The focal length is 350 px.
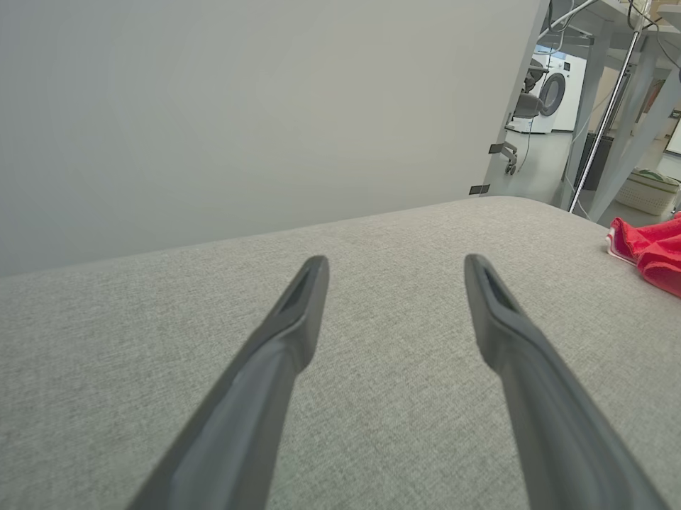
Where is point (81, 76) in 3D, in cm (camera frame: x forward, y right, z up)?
(36.9, -26.4, 18.4)

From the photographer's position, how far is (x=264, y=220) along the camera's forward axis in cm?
54.6

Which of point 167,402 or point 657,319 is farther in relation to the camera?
point 657,319

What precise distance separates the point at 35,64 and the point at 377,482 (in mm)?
467

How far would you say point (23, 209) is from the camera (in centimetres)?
40.9

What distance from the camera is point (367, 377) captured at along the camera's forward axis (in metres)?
0.173

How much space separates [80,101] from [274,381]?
444 mm

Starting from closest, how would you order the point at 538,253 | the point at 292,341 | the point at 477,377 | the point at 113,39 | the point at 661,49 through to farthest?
the point at 292,341 < the point at 477,377 < the point at 538,253 < the point at 113,39 < the point at 661,49

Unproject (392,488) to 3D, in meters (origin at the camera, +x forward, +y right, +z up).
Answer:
(0.129, 0.020, -0.088)

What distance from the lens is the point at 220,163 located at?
47.3cm

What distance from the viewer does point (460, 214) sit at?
1.321 feet

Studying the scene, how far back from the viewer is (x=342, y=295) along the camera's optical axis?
23.0cm

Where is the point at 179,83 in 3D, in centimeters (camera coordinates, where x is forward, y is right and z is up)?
(40.8, -18.4, 19.7)

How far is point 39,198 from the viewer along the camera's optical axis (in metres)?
0.410

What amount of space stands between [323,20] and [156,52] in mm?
200

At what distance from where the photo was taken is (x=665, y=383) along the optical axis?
0.603ft

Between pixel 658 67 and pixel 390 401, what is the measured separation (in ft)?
5.138

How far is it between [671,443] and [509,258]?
177 mm

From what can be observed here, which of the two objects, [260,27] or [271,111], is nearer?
[260,27]

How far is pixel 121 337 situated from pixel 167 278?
0.058 meters

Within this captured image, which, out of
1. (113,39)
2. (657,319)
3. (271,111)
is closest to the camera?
(657,319)

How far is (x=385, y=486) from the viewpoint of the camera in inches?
5.10
